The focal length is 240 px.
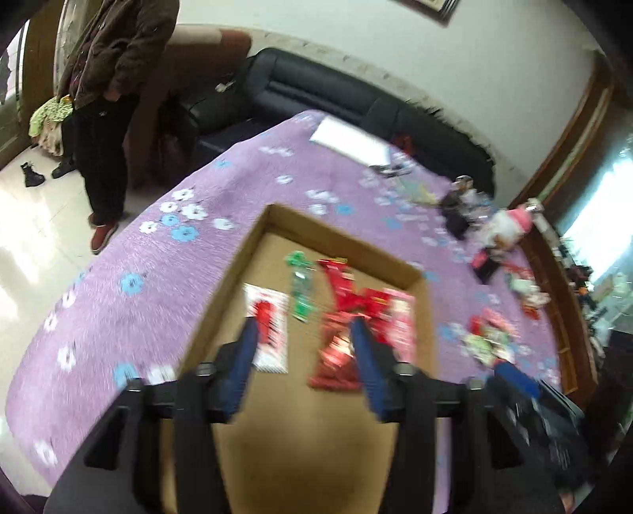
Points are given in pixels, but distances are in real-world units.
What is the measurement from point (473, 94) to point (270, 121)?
1373 millimetres

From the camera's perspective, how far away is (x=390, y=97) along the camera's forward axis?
1.162 metres

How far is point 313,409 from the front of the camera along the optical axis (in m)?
0.165

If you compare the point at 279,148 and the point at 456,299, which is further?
the point at 279,148

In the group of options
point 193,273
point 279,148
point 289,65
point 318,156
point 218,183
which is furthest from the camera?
point 289,65

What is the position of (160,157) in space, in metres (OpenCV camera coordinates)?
(-0.783, -0.555, 1.073)

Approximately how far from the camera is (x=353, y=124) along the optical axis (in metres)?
1.224

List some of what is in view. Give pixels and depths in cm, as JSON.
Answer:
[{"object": "dark red foil packet", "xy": [336, 360], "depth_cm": 17.9}, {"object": "white-and-red packet", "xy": [269, 328], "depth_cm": 18.5}, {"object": "purple flowered tablecloth", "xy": [158, 253], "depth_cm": 19.3}, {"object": "cardboard box", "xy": [277, 447], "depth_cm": 13.7}, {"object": "green candy", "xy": [303, 285], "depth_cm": 22.2}]

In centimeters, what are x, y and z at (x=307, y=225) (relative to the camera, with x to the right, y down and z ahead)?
(0.3, -3.5, 25.4)

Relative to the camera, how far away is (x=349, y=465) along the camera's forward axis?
0.140 m

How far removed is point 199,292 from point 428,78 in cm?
174.0

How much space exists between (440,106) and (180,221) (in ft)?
5.620

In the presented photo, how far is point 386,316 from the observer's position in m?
0.226

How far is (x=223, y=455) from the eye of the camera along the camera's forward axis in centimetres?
12.1

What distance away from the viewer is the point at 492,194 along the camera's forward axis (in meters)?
1.281

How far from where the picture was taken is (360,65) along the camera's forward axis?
1.167 meters

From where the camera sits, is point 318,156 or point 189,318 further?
point 318,156

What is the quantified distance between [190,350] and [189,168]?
3.871 feet
